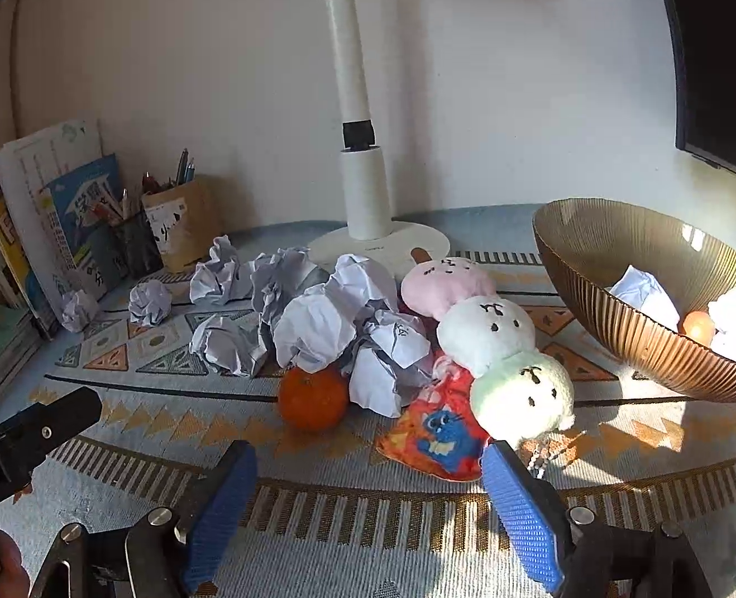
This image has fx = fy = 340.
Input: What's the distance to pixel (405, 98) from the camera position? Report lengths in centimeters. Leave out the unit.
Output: 36.6
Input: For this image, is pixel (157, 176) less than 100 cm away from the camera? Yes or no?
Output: Yes.
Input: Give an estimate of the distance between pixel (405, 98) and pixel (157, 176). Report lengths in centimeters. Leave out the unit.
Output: 38.8
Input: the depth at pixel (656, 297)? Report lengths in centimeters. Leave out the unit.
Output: 16.3
